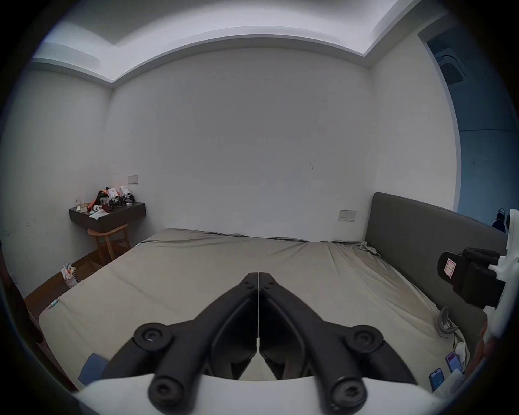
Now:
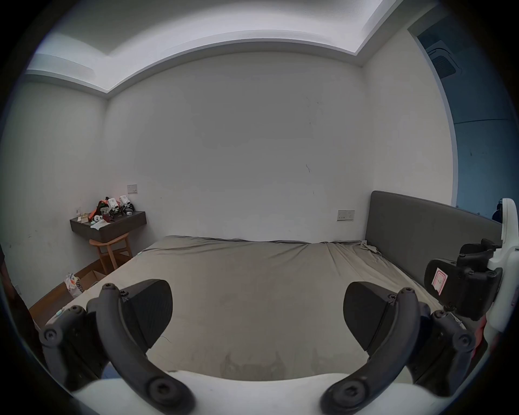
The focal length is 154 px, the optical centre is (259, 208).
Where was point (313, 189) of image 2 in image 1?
[315, 187]
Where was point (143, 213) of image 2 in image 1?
[143, 204]
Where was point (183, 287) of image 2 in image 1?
[180, 281]
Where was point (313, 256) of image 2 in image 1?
[313, 254]
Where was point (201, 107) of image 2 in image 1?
[206, 99]
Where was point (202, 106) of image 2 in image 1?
[207, 99]
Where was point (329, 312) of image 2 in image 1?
[328, 311]
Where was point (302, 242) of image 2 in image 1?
[302, 240]
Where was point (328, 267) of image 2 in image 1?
[328, 266]
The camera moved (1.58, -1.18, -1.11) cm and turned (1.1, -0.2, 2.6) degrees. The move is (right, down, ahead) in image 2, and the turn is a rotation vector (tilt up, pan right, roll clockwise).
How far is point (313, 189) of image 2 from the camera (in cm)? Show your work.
Match in image 1: (315, 187)
Lens distortion: small
With the camera's turn undone = (315, 187) rotated by (-1.1, 0.2, -2.6) degrees = (315, 187)
Parallax in x = 315 − 313 = 2 px, too small to triangulate
Depth by eye ≈ 124.7 cm
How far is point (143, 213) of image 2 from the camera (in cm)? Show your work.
Match in image 1: (143, 204)
Lens distortion: too large to triangulate
Depth by eye ≈ 133.9 cm
